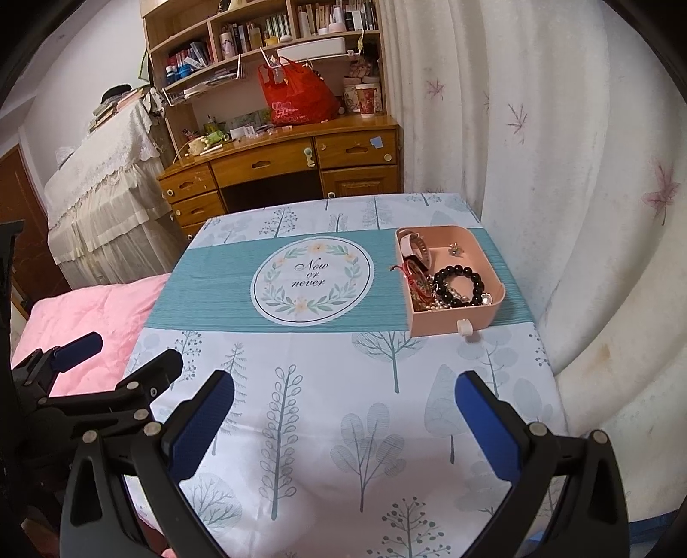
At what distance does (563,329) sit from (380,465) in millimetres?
268

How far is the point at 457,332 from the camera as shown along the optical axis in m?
0.315

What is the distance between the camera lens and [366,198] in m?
0.573

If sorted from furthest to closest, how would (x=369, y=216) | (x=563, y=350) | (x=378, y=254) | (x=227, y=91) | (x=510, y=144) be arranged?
1. (x=227, y=91)
2. (x=369, y=216)
3. (x=378, y=254)
4. (x=510, y=144)
5. (x=563, y=350)

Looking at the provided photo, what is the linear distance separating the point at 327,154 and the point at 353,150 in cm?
10.6

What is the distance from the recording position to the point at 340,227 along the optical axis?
50.4 cm

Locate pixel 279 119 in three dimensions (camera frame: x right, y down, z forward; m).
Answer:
(-0.307, -0.829, 1.002)

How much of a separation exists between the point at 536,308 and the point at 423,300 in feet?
0.760

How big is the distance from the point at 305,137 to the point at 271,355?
3.044 feet

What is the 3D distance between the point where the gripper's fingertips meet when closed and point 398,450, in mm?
168

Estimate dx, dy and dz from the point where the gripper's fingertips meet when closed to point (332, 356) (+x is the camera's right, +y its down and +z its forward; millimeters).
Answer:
(-16, 39, 188)

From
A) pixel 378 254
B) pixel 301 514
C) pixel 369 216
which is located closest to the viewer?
pixel 301 514

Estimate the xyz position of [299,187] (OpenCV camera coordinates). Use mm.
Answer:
(-208, -500, 1133)

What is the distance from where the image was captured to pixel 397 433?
0.243 m

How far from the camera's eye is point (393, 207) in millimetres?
535

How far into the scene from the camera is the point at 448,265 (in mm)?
395

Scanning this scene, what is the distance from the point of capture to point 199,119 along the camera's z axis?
118.7cm

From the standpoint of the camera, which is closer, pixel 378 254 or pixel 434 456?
pixel 434 456

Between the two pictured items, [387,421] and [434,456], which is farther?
[387,421]

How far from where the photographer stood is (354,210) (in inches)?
21.29

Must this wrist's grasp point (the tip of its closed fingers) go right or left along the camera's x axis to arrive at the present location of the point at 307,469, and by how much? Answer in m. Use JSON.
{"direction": "left", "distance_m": 0.040}

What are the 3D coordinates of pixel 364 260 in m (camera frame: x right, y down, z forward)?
(0.033, -0.058, 0.428)

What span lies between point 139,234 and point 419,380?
1521 mm

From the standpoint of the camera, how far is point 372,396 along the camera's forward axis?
27.6 cm

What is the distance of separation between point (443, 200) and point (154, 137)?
1.471m

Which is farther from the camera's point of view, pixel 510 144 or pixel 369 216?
pixel 369 216

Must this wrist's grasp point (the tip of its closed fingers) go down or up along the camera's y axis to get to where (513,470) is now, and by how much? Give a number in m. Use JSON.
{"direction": "down", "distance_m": 0.017}
